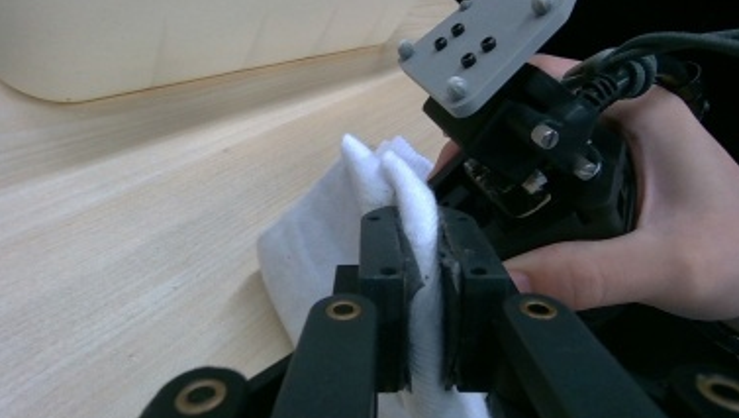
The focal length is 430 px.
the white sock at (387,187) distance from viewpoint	4.7 in
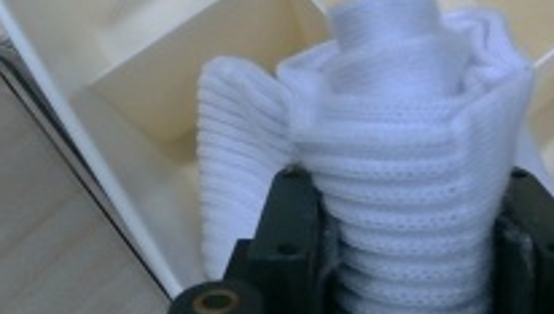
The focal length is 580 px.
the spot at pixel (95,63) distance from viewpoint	7.4 in
